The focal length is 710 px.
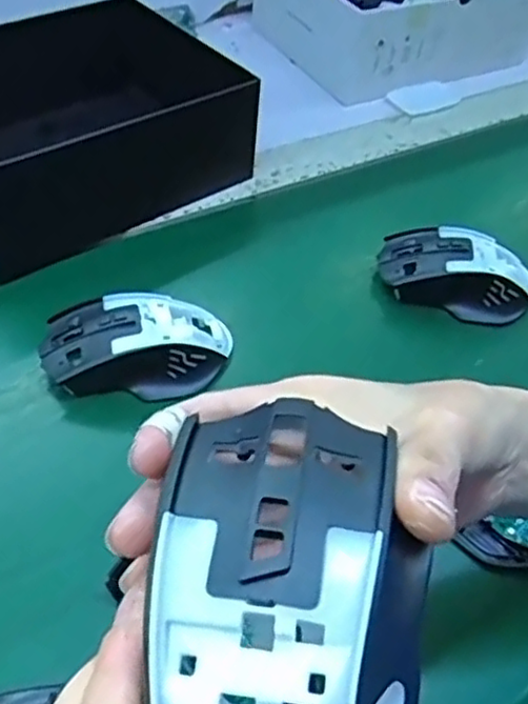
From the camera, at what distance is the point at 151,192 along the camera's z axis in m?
0.549

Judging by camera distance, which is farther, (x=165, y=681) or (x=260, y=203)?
(x=260, y=203)

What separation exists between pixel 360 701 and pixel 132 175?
453mm

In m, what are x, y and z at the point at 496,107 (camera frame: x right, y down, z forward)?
(0.236, -0.247, 0.729)

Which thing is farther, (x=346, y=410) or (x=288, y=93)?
(x=288, y=93)

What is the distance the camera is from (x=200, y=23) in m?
0.794

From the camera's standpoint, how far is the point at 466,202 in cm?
63.1

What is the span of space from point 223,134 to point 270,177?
65mm

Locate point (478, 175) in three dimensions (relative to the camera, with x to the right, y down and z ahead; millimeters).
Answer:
(188, -155, 631)

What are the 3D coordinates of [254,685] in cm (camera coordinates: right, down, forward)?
(-0.2, 7.2, 15.1)

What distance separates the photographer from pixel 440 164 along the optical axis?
24.61 inches

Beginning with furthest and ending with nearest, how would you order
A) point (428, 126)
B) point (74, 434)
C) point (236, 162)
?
point (428, 126)
point (236, 162)
point (74, 434)

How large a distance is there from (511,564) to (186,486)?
0.263 m

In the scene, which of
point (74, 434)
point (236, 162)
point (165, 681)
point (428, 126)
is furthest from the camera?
point (428, 126)

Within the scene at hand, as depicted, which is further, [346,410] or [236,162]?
[236,162]

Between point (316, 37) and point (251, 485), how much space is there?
62.8 centimetres

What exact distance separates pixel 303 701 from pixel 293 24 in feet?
2.333

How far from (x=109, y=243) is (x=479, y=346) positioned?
0.279 m

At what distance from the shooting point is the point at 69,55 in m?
0.604

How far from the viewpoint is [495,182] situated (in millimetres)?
630

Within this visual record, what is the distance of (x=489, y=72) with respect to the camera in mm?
739

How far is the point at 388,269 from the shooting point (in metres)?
0.509

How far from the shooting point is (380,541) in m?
0.165
